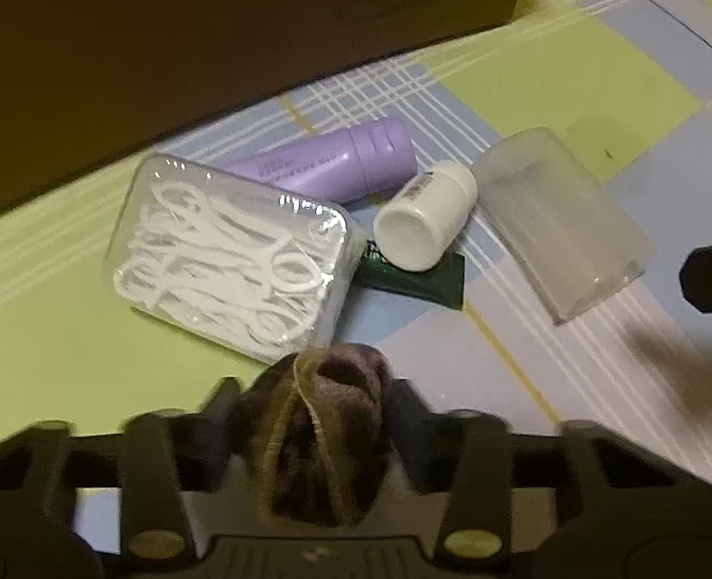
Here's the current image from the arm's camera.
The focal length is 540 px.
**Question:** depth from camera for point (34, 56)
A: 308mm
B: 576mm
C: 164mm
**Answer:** C

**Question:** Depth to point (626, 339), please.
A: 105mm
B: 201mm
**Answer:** B

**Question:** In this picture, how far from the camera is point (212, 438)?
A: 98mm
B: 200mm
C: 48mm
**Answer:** A

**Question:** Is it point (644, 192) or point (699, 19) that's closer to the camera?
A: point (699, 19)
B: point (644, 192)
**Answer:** B

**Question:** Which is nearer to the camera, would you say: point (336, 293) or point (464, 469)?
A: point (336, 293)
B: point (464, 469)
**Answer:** B

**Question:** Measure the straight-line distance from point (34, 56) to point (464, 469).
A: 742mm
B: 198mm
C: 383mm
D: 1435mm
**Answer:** B

